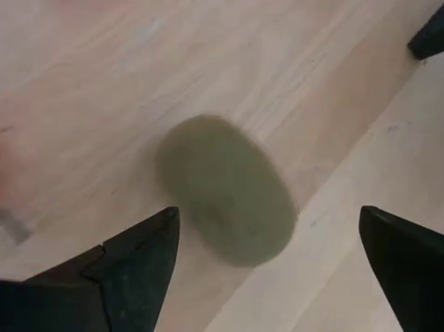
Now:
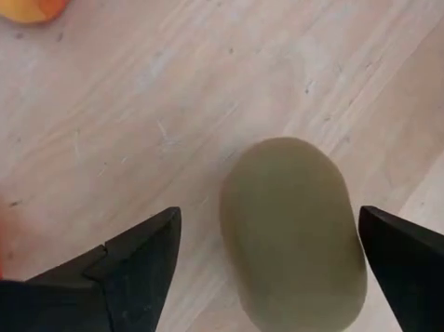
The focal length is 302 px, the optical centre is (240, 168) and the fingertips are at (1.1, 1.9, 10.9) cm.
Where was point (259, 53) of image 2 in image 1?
[233, 35]
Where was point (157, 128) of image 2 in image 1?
[141, 84]
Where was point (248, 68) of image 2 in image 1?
[222, 46]
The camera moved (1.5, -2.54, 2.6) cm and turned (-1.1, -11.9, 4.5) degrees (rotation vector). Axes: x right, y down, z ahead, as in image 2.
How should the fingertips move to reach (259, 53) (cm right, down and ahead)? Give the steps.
Same point in image 1: (233, 35)
Lens distortion: small
With the camera's turn undone = (233, 35) rotated by (1.1, 11.9, -4.5) degrees = (286, 25)
Shift in y = 25 - 53 = -28 px
Pixels from centre = 25 - 168 = -143 px
Depth = (focal length × move down - pixels from centre × move ahead) / shift = (302 × (-2.54) - (-143) × 2.6) / (-28) = (-767.08 - (-371.8)) / (-28) = -395.28 / (-28) = 14.1 cm
Right of the camera = (x - centre x) × depth / focal length = (259 - 240) × 14.1 / 302 = 0.9 cm
Down from the camera = (y - centre y) × depth / focal length = (53 - 168) × 14.1 / 302 = -5.4 cm
Offset = (right, down, depth) - fingertips = (0.9, -5.4, 14.1) - (1.1, 1.9, 10.9) = (-0.2, -7.3, 3.2) cm
Between the fingers? no
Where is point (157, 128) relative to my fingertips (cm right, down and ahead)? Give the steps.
Same point in image 1: (141, 84)
Lens distortion: small
With the camera's turn undone = (141, 84) rotated by (1.1, 11.9, -4.5) degrees = (200, 87)
Shift in x = 200 - 157 = 43 px
Pixels from centre = 200 - 240 = -40 px
Depth = (focal length × move right - pixels from centre × move ahead) / shift = (302 × 1.5 - (-40) × 2.6) / 43 = (453 - (-104)) / 43 = 557 / 43 = 13.0 cm
Right of the camera = (x - centre x) × depth / focal length = (157 - 240) × 13.0 / 302 = -3.6 cm
Down from the camera = (y - centre y) × depth / focal length = (128 - 168) × 13.0 / 302 = -1.7 cm
Offset = (right, down, depth) - fingertips = (-3.6, -1.7, 13.0) - (1.1, 1.9, 10.9) = (-4.7, -3.6, 2.1) cm
Between the fingers? no
